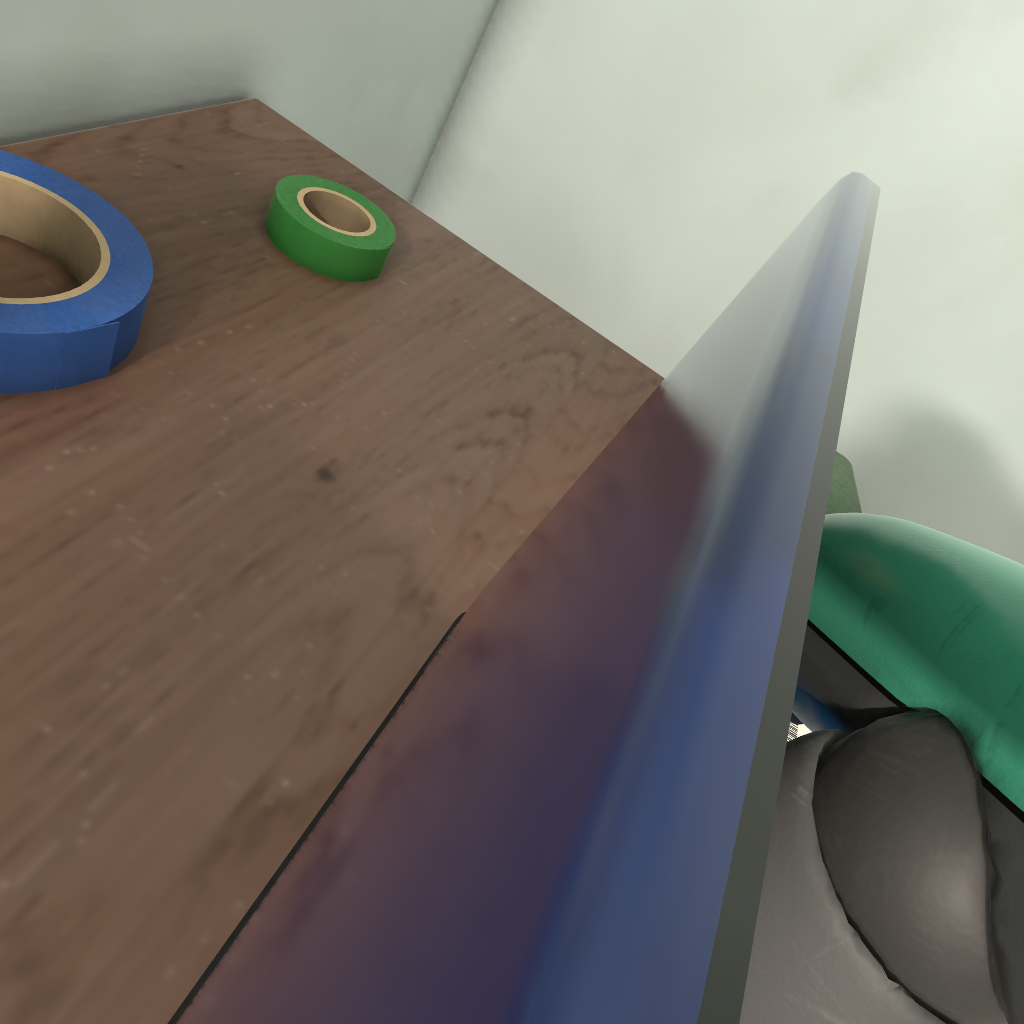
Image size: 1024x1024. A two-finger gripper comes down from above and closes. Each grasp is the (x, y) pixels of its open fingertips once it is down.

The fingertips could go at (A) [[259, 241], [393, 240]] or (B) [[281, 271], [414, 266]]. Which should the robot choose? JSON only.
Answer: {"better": "A", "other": "slips"}

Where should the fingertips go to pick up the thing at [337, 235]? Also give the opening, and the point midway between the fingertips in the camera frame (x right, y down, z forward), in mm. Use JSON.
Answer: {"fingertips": [[246, 200], [403, 270]], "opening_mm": 83, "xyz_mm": [-94, -139, 454]}

